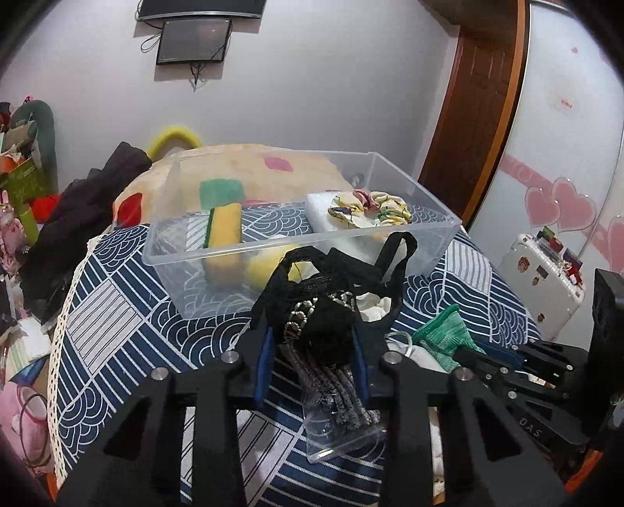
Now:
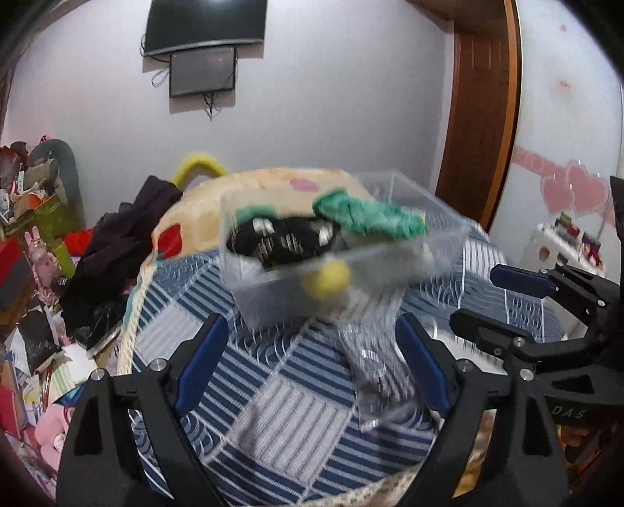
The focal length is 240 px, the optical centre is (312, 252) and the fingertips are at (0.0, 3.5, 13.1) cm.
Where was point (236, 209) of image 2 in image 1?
[200, 182]
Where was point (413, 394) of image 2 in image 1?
[377, 420]
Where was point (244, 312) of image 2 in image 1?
[176, 296]
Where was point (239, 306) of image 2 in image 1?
[168, 289]
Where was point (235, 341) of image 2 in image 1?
[167, 334]
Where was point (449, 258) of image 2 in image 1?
[430, 257]
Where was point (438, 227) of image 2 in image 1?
[420, 221]
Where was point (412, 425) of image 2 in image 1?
[372, 458]
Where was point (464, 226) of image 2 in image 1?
[454, 223]
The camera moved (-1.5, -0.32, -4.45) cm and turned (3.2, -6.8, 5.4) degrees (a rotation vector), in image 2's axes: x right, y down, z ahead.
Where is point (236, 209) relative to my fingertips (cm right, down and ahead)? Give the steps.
In image 1: (200, 182)
Lens distortion: too large to triangulate
Estimated depth ≈ 29.2 cm
Right of the camera ≈ -9.7 cm
Down from the camera ≈ -5.4 cm
Offset = (right, down, depth) - fingertips = (-9.7, -5.4, 29.2) - (0.0, 3.5, 13.1) = (-9.7, -8.9, 16.1) cm
Between the fingers? no
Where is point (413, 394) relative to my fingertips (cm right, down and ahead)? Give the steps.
In image 1: (377, 420)
Lens distortion: too large to triangulate
Estimated depth ≈ 15.1 cm
Right of the camera ≈ 7.9 cm
Down from the camera ≈ 11.1 cm
Offset = (right, down, depth) - fingertips = (7.9, 11.1, 15.1) - (0.0, 3.5, 13.1) = (7.9, 7.6, 2.0) cm
Between the fingers? no
